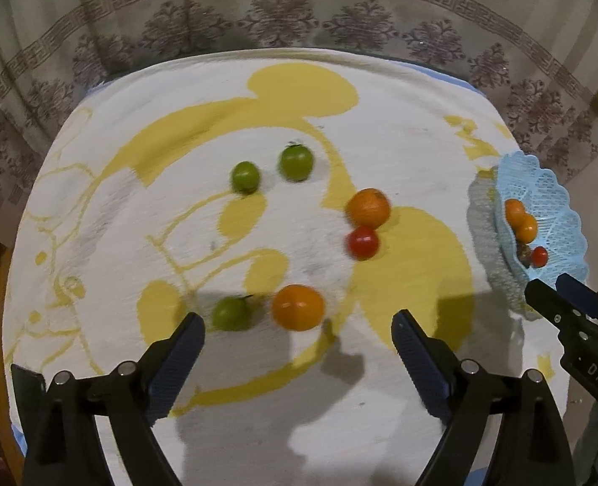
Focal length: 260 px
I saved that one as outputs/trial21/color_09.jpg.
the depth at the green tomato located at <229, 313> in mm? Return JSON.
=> {"value_mm": 189}
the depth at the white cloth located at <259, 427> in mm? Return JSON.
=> {"value_mm": 176}
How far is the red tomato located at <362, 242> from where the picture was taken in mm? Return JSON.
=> {"value_mm": 217}
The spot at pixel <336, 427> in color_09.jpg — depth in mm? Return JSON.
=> {"value_mm": 179}
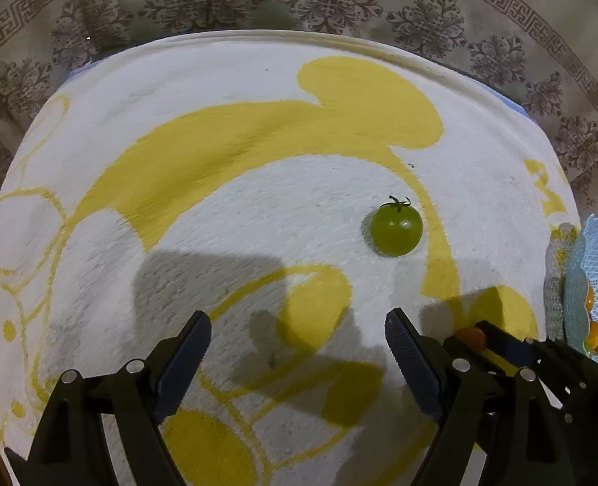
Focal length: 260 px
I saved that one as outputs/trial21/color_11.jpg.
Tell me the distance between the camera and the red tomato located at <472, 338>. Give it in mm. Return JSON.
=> {"value_mm": 140}
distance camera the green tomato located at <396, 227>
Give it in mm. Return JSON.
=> {"value_mm": 150}
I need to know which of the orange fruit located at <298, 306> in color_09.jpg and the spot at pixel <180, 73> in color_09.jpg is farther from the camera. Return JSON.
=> {"value": "spot at pixel <180, 73> in color_09.jpg"}
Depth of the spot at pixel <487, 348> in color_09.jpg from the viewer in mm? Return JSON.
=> {"value_mm": 204}
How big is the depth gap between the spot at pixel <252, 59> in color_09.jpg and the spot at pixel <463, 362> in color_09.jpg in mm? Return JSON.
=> {"value_mm": 263}
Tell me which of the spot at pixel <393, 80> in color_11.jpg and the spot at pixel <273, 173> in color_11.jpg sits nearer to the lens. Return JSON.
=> {"value": "spot at pixel <273, 173> in color_11.jpg"}
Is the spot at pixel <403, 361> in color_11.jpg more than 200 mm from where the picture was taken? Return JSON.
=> {"value": false}
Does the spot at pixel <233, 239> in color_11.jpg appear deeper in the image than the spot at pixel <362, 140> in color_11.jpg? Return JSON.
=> {"value": false}
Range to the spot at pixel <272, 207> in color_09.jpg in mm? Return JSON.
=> {"value_mm": 246}
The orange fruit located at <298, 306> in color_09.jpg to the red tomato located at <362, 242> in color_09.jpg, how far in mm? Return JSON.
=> {"value_mm": 79}
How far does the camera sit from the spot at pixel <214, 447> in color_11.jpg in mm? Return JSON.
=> {"value_mm": 118}
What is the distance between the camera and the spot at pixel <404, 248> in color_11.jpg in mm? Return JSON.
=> {"value_mm": 157}
